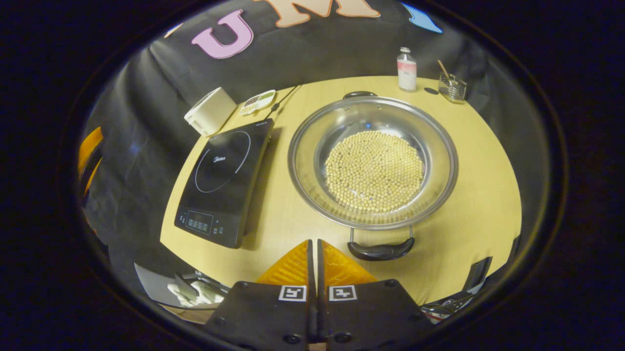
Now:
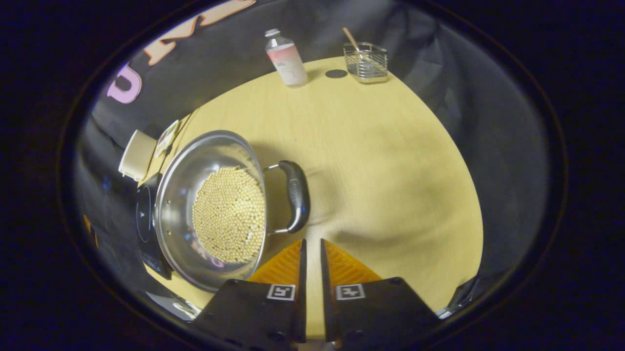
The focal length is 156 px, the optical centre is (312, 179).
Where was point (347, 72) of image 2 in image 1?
[438, 92]
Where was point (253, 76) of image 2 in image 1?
[366, 74]
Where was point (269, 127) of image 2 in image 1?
hidden
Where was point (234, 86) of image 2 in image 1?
[343, 77]
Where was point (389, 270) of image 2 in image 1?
[485, 203]
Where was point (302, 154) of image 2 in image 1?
hidden
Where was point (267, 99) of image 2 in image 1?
[389, 93]
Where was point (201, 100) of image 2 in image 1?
[307, 79]
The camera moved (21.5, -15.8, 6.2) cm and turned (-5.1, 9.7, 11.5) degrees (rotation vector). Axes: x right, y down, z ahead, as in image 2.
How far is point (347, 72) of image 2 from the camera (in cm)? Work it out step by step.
Same point in image 1: (438, 92)
Lens distortion: too large to triangulate
Depth by eye ≈ 29.6 cm
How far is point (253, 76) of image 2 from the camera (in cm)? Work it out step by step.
Same point in image 1: (366, 74)
Lens distortion: too large to triangulate
Depth by eye ≈ 38.4 cm
